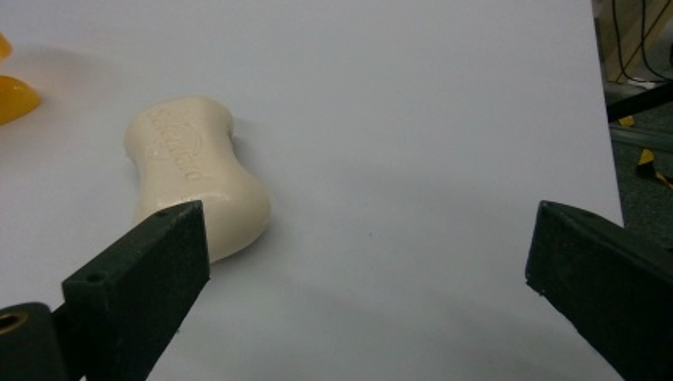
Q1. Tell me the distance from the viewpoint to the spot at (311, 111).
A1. About 20.4 cm from the camera.

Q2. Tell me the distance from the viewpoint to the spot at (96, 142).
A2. About 19.5 cm from the camera.

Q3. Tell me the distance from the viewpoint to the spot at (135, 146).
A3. About 14.9 cm from the camera.

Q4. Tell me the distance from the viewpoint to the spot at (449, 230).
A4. About 14.4 cm from the camera.

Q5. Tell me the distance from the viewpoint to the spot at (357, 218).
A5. About 15.0 cm from the camera.

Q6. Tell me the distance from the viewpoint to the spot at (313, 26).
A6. About 28.5 cm from the camera.

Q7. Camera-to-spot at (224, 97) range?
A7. 21.8 cm from the camera.

